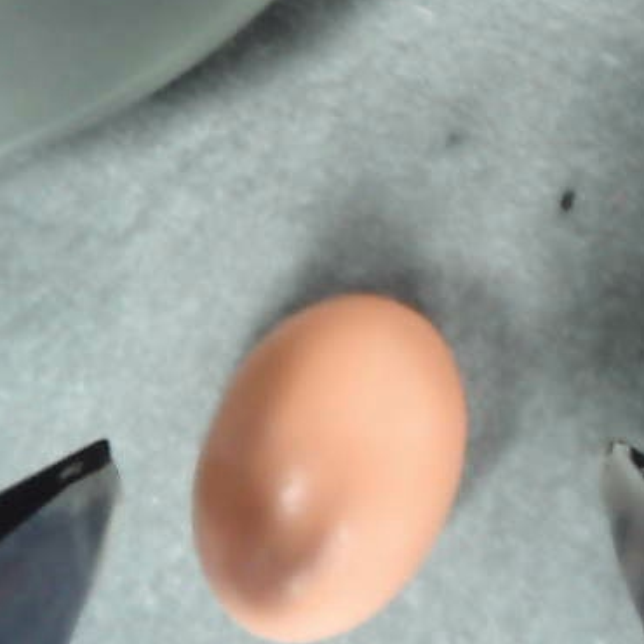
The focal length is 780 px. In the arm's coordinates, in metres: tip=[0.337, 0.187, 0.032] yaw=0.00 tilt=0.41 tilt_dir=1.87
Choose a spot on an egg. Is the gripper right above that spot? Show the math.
Egg: at (331, 463)
Going straight down, the gripper lands at: (361, 460)
Gap right in the image ≈ -0.003 m
Gap up in the image ≈ 0.002 m
Image right, in the arm's axes = (cos(yaw), sin(yaw)) = (cos(0.00), sin(0.00)) = (1.000, 0.000)
Image up, in the arm's axes = (-sin(yaw), cos(yaw)) = (0.000, 1.000)
Move = gap right × image right + gap up × image up = -0.003 × (1.000, 0.000) + 0.002 × (0.000, 1.000) = (-0.003, 0.002) m
Goal = tip + move = (0.337, 0.187) + (-0.003, 0.002) = (0.334, 0.189) m
Distance to move = √((-0.003)² + 0.002²) = 0.004 m
Lined up (within 0.02 m)? 0.004 < 0.02, so yes
